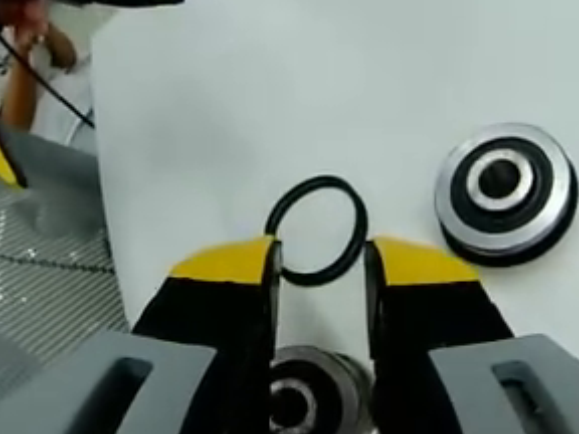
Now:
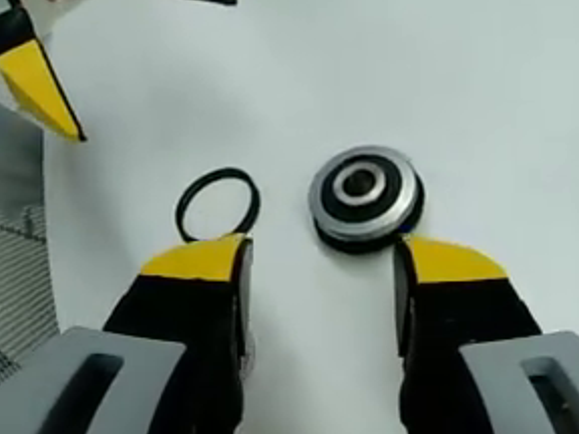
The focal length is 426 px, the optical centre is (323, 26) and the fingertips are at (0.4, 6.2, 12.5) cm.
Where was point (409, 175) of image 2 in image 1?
[560, 162]
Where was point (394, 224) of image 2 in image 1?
[550, 227]
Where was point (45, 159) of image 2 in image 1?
[103, 190]
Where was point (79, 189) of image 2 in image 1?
[146, 218]
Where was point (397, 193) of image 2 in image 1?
[548, 188]
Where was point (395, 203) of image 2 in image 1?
[548, 201]
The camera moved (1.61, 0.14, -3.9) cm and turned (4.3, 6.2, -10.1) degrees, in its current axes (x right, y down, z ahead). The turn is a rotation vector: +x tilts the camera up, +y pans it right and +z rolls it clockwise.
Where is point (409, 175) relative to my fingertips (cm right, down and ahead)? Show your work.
Same point in image 1: (560, 162)
Lens distortion: too large to triangulate
Depth by eye ≈ 14.9 cm
Right of the camera ≈ 3.2 cm
Down from the camera ≈ 5.5 cm
From the fingertips = (right, down, depth) - fingertips = (3.2, 5.5, 14.9) - (0.4, 6.2, 12.5) = (2.8, -0.7, 2.4) cm
Would the fingertips close on that exact spot? no
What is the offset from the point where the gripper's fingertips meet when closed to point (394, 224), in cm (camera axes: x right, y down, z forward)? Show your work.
Same point in image 1: (550, 227)
Lens distortion: too large to triangulate
Depth by eye ≈ 13.6 cm
Right of the camera ≈ 2.5 cm
Down from the camera ≈ 6.9 cm
From the fingertips = (right, down, depth) - fingertips = (2.5, 6.9, 13.6) - (0.4, 6.2, 12.5) = (2.1, 0.7, 1.1) cm
Would the fingertips close on that exact spot? maybe
